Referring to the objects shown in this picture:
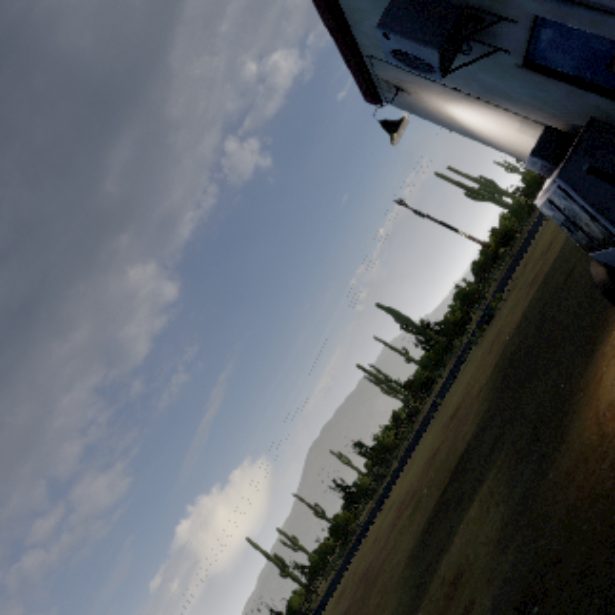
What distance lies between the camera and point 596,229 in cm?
635

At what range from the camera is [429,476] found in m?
22.6

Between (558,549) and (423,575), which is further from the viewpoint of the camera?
(423,575)

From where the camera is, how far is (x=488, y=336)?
28.1 m

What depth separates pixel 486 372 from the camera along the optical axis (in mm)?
22372

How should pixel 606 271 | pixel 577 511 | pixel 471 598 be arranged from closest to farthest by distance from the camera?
1. pixel 577 511
2. pixel 606 271
3. pixel 471 598

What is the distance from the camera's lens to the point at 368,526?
35.0m

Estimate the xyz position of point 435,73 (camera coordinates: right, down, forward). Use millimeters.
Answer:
(1078, -2052, 5279)

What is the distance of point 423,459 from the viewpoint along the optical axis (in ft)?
88.4

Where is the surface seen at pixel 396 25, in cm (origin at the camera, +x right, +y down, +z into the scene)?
(70, -226, 474)

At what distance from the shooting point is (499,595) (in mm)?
8539

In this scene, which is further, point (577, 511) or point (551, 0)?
point (577, 511)

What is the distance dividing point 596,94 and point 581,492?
418 cm

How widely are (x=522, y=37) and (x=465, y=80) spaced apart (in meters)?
1.72

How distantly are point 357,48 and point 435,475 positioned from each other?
56.0 ft

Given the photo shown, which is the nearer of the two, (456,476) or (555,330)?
(555,330)

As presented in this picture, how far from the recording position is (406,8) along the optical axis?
4720mm

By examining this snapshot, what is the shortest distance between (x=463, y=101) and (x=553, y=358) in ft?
23.4

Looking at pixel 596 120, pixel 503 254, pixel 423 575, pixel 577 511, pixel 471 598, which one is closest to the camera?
pixel 596 120

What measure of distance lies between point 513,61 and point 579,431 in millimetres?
4914

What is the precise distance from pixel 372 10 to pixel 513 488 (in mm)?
7910

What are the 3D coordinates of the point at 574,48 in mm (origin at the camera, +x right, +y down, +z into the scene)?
(2005, -2024, 4847)

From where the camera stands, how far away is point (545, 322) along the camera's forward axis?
16.2 metres
